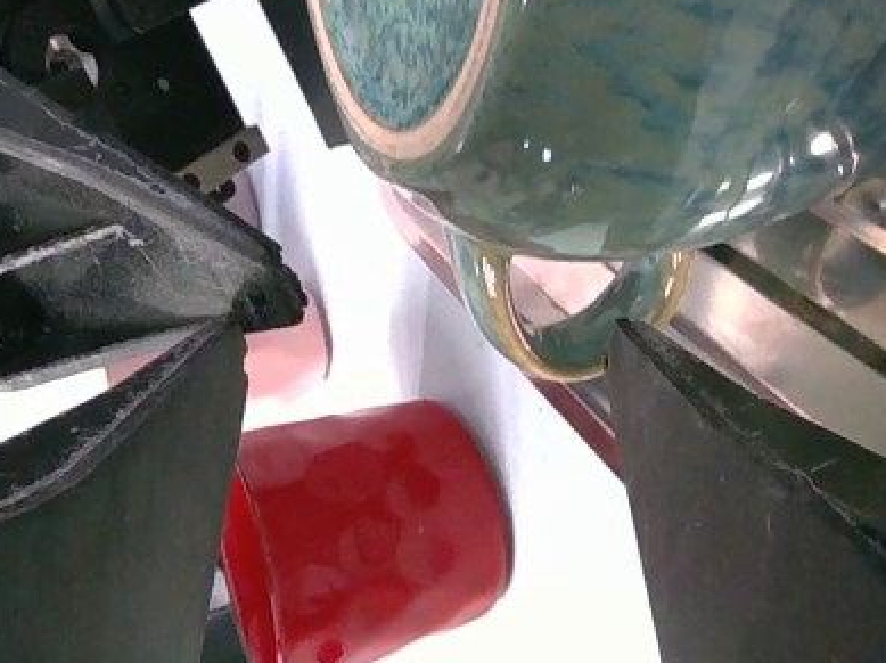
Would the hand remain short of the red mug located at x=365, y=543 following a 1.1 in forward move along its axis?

Nope

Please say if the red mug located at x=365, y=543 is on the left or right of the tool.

left

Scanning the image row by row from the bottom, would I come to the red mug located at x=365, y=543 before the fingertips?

Yep

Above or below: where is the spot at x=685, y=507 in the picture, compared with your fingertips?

Below

